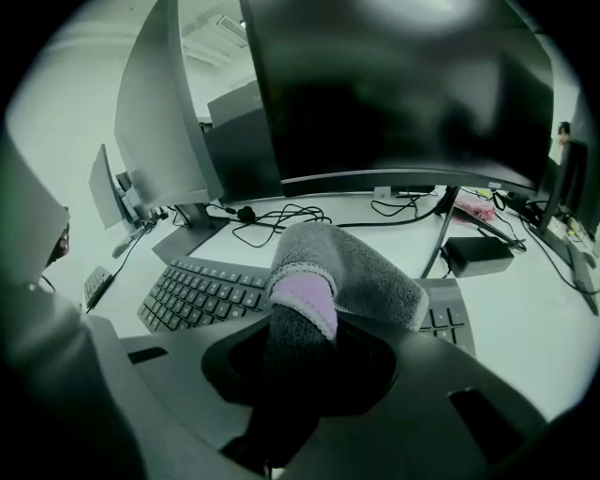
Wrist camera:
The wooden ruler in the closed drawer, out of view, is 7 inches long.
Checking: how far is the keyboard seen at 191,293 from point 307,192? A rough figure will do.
Going straight from the keyboard seen at 191,293 to point 307,192 covers 19 cm.

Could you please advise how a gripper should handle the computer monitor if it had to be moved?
Gently, without pressing the screen

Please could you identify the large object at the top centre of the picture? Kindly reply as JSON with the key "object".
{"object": "monitor"}

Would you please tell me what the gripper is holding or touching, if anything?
A grey fabric item with a purple band

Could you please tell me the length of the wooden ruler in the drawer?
7 inches

